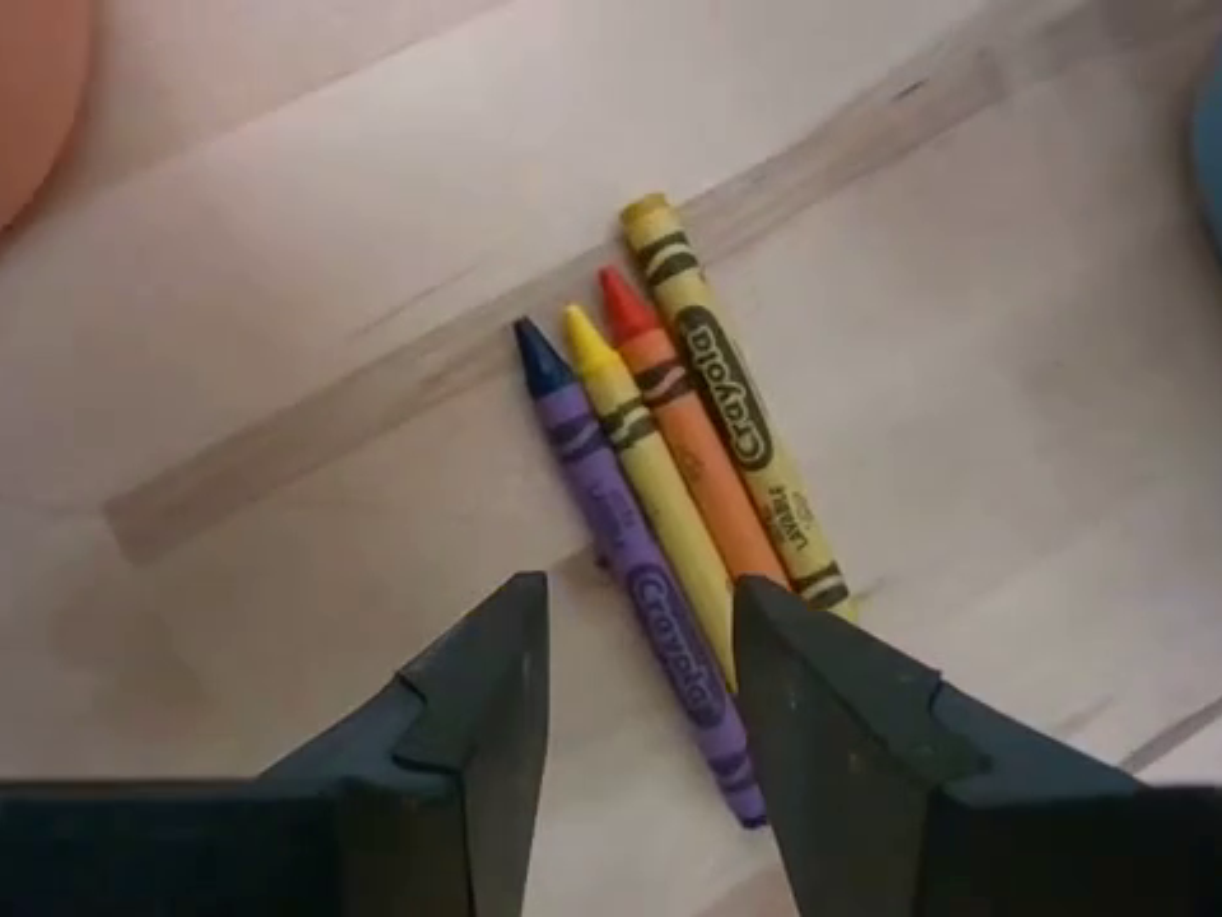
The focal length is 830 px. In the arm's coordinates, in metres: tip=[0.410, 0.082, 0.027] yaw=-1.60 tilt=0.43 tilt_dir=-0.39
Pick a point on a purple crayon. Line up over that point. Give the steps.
Purple crayon: at (599, 485)
Going straight down, the gripper lands at: (601, 588)
Error right in the picture ≈ -0.002 m
Error up in the picture ≈ 0.018 m
Picture right, in the arm's axes = (cos(yaw), sin(yaw)) = (cos(-1.60), sin(-1.60)) = (-0.029, -1.000)
Picture up, in the arm's axes = (-sin(yaw), cos(yaw)) = (1.000, -0.029)
Move = error right * picture right + error up * picture up = -0.002 * (-0.029, -1.000) + 0.018 * (1.000, -0.029) = (0.018, 0.001) m
New position = tip + move = (0.410, 0.082) + (0.018, 0.001) = (0.428, 0.083) m
Distance to move = sqrt(0.018^2 + 0.001^2) = 0.018 m
Lined up before the move (within 0.02 m)? 0.018 < 0.02, so yes
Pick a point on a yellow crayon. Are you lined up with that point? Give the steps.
Yellow crayon: at (650, 220)
Going straight down, the gripper lands at: (601, 588)
Error right in the picture ≈ 0.007 m
Error up in the picture ≈ 0.061 m
Picture right, in the arm's axes = (cos(yaw), sin(yaw)) = (cos(-1.60), sin(-1.60)) = (-0.029, -1.000)
Picture up, in the arm's axes = (-sin(yaw), cos(yaw)) = (1.000, -0.029)
Move = error right * picture right + error up * picture up = 0.007 * (-0.029, -1.000) + 0.061 * (1.000, -0.029) = (0.061, -0.009) m
New position = tip + move = (0.410, 0.082) + (0.061, -0.009) = (0.471, 0.073) m
Distance to move = sqrt(0.061^2 + (-0.009)^2) = 0.062 m
Lined up (within 0.02 m)? 0.062 >= 0.02, so no
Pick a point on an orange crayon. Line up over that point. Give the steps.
Orange crayon: at (645, 345)
Going straight down, the gripper lands at: (601, 588)
Error right in the picture ≈ 0.006 m
Error up in the picture ≈ 0.040 m
Picture right, in the arm's axes = (cos(yaw), sin(yaw)) = (cos(-1.60), sin(-1.60)) = (-0.029, -1.000)
Picture up, in the arm's axes = (-sin(yaw), cos(yaw)) = (1.000, -0.029)
Move = error right * picture right + error up * picture up = 0.006 * (-0.029, -1.000) + 0.040 * (1.000, -0.029) = (0.040, -0.007) m
New position = tip + move = (0.410, 0.082) + (0.040, -0.007) = (0.450, 0.075) m
Distance to move = sqrt(0.040^2 + (-0.007)^2) = 0.041 m
Lined up before the move (within 0.02 m)? 0.041 >= 0.02, so no
